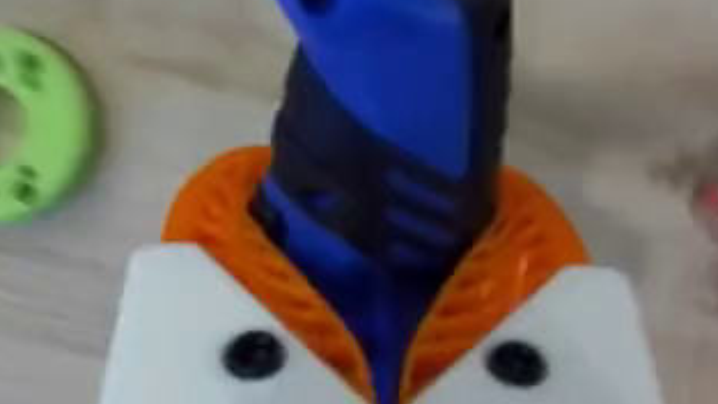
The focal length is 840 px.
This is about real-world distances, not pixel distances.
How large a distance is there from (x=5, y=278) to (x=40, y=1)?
13.3 cm

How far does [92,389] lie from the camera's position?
0.407 meters

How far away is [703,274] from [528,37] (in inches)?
5.62

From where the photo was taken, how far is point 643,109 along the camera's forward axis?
40.2 centimetres

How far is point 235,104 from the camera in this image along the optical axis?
1.310 feet

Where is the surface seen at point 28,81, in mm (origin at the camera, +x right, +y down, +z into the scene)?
(-149, -55, 378)

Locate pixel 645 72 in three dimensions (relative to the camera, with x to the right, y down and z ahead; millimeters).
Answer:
(139, -63, 401)

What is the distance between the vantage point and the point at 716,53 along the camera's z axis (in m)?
0.401

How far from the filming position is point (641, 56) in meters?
0.400

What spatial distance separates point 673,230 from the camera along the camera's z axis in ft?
1.333

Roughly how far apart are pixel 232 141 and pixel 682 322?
23.4cm

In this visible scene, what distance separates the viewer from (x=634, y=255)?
1.334 ft

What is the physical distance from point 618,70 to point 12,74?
0.282 m

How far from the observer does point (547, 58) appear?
400 mm

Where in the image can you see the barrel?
(386,88)
